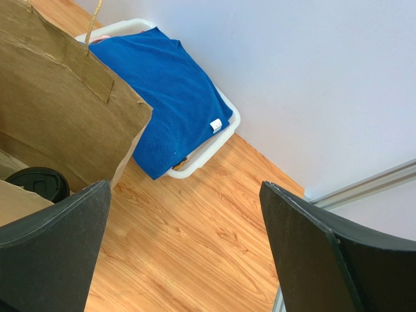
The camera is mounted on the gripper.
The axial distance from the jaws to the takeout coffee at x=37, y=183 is 14 cm.
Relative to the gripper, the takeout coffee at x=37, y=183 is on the left.
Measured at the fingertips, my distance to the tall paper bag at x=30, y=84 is 31 cm.
